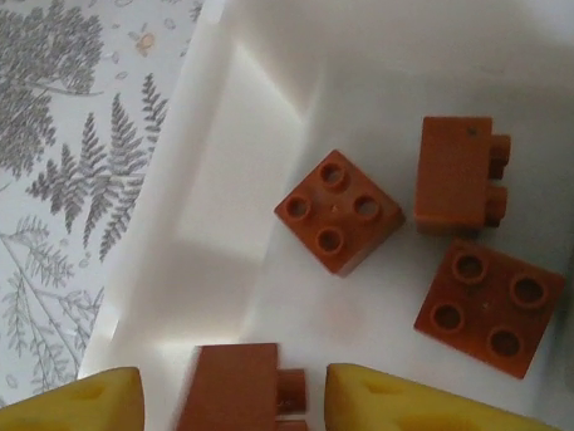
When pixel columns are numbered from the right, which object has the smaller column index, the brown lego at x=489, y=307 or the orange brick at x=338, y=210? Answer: The brown lego.
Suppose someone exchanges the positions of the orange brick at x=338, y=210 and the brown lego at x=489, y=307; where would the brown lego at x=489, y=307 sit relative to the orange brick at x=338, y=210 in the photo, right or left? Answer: Left.
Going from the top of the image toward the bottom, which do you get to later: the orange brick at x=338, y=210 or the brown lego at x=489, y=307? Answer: The brown lego.
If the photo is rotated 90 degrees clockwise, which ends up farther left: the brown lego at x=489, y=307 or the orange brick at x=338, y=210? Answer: The brown lego.
